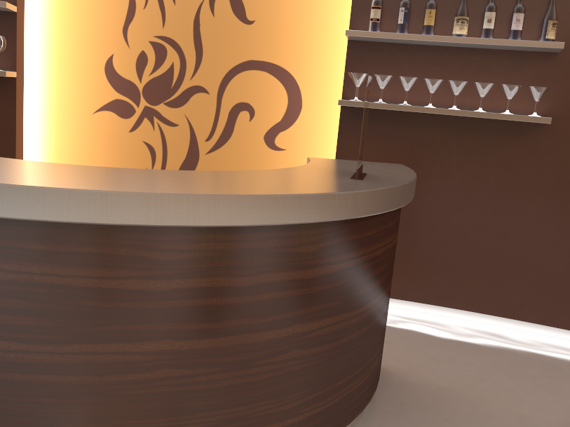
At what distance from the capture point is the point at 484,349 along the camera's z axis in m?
3.81

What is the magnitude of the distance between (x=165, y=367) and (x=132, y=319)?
0.20 metres

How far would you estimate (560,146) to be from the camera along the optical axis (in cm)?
387

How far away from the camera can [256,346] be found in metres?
2.10

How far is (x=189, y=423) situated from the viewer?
2.04 metres

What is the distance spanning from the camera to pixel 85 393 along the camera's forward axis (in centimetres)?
191

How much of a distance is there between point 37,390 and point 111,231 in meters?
0.56

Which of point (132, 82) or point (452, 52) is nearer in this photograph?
point (452, 52)

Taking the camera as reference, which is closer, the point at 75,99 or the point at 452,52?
the point at 452,52

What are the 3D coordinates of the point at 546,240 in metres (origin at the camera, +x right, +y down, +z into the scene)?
(1.65, 0.17, 3.97)

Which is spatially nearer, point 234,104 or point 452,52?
point 452,52

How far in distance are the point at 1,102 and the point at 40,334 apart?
2.82 meters

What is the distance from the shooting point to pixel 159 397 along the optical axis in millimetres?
1980

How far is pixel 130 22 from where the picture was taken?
482 centimetres

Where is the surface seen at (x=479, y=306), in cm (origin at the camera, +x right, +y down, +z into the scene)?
(129, 62, 416)

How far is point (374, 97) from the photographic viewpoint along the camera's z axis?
4.10 meters

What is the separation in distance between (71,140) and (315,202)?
3.51 metres

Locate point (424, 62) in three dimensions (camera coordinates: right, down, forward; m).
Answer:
(0.89, -0.97, 4.01)

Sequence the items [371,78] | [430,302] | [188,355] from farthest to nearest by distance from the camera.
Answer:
[430,302]
[371,78]
[188,355]

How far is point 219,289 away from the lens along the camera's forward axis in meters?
1.98

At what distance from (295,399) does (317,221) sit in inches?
26.7

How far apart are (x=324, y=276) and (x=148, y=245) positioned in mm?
680

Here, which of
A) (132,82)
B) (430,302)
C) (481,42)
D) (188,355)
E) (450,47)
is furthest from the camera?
(132,82)
